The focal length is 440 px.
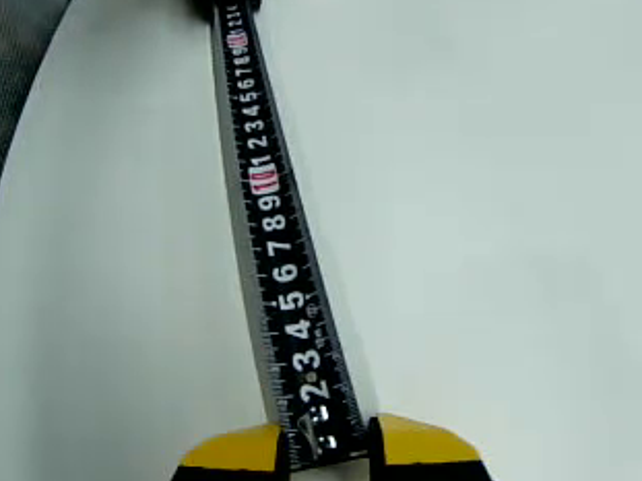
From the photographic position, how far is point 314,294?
0.138 m

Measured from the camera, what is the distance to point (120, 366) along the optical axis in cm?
14.5

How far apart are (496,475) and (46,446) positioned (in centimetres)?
16.1

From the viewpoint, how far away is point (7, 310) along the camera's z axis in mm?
157

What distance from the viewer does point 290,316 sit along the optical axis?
0.442ft

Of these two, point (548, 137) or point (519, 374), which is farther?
point (548, 137)

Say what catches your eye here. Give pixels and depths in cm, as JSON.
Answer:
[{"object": "numbered steel blade", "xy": [267, 205], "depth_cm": 16.1}]

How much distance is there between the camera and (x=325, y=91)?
0.205m

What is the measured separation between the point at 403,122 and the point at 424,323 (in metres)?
0.094

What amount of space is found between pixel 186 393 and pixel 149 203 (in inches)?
3.31

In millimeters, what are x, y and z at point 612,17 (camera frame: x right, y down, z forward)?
(216, -163, 240)

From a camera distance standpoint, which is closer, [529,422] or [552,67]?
[529,422]

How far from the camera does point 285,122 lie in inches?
7.72

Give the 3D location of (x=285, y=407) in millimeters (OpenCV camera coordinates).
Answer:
(-10, 48, 119)

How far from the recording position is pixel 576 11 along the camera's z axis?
24.2 cm

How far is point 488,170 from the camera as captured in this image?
0.578ft

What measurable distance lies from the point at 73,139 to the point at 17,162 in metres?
0.040

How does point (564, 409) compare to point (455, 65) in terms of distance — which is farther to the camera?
point (455, 65)
